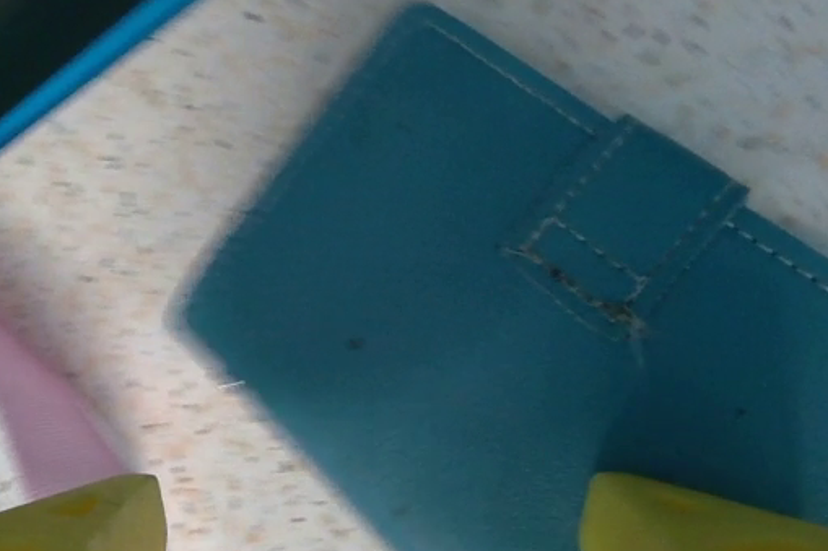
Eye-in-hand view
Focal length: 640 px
**Question:** If the gripper needs to retreat from the pink strap @ x=21, y=394, does it go right or left from the camera's viewpoint?
**Answer:** right

**Question:** If horizontal pixel positions are counted from the image's right edge, is the pink strap @ x=21, y=394's value larger or smaller than the gripper's?
**Answer:** larger

